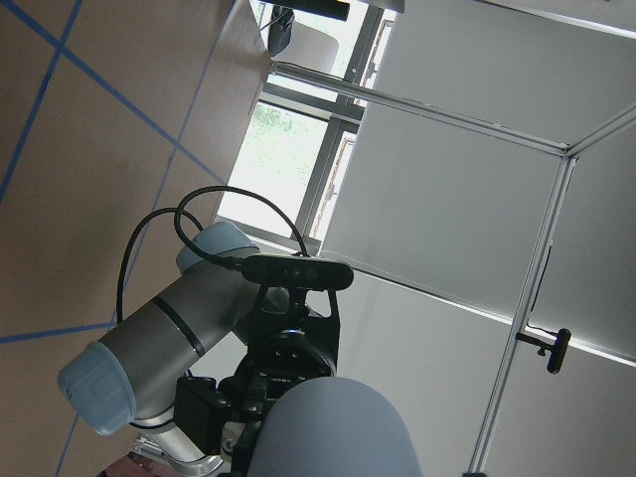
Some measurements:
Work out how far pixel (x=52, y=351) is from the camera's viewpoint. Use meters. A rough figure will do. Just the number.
0.8
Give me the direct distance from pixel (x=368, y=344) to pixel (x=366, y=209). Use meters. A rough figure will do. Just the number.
0.7
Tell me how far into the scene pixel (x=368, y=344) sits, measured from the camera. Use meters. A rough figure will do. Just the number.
2.5
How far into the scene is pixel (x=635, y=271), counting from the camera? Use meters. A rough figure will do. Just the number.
2.4
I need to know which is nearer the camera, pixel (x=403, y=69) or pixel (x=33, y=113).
pixel (x=33, y=113)
